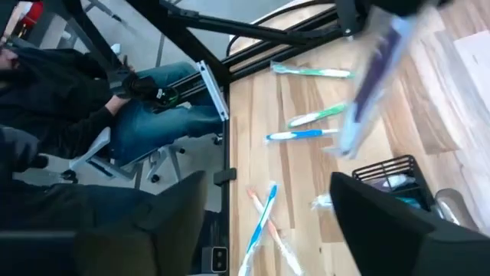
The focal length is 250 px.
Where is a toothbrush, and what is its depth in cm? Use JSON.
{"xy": [300, 119], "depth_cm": 50.4}
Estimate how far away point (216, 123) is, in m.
1.262
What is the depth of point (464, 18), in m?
0.414
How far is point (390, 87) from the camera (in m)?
0.438
